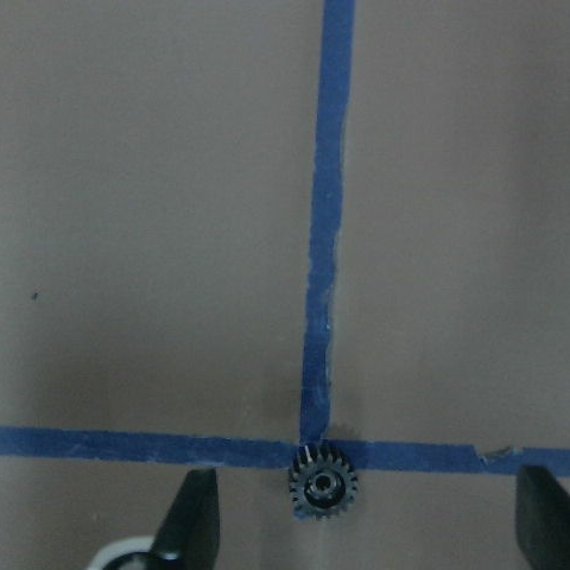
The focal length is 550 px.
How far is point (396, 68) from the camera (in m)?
0.18
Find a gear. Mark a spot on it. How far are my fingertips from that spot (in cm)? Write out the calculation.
Where the fingertips would meet: pixel (364, 484), depth ≈ 16.0 cm
Gear: pixel (322, 475), depth ≈ 18.3 cm
Forward = object depth - fingertip depth = 18.3 - 16.0 = 2.3 cm
Right of the fingertips ≈ -1.2 cm
Down from the fingertips ≈ 0.5 cm
Total distance = √(forward² + right² + down²) = √(2.3² + (-1.2)² + 0.5²) = 2.6 cm
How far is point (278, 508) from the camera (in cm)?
18.7
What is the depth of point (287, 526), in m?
0.19
